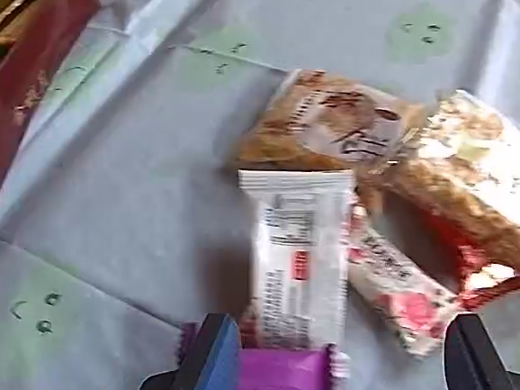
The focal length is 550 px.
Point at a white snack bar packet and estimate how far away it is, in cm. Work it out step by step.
Location: (300, 210)
Edges: (253, 259), (347, 260)
Size in the image = sqrt((347 - 253)**2 + (260 - 259)**2) = 94 px
True size ~ 3.9 cm
Depth = focal length * true size / size in the image = 550 * 3.9 / 94 = 22.8 cm
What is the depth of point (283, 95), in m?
0.298
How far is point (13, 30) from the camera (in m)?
0.318
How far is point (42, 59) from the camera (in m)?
0.309
